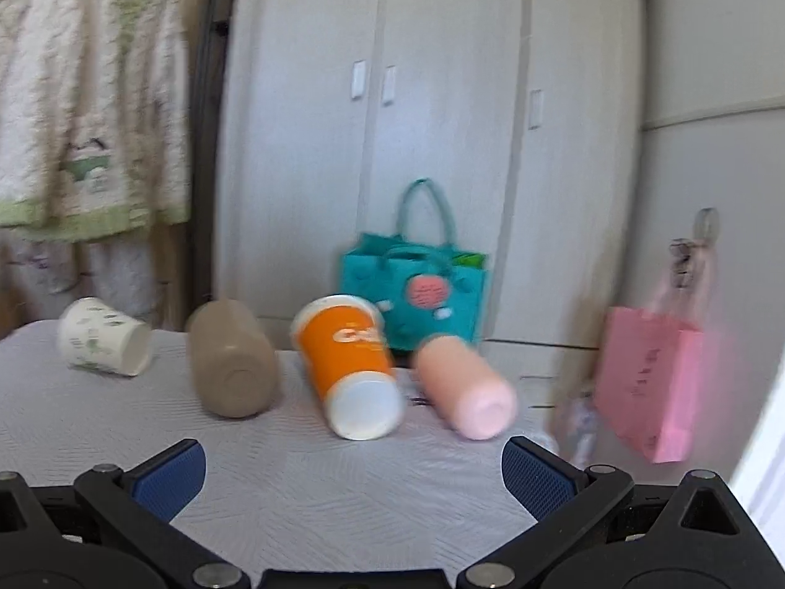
object width the orange cup at <337, 338>: 6.9 cm.
farther from camera (the pink cup at <461, 385> vs the pink bag at <650, 354>): The pink bag.
the wardrobe at <468, 46> depth (from camera): 91.3 cm.
deeper object, the grey patterned cloth at <289, 495> vs the orange cup at <337, 338>: The orange cup.
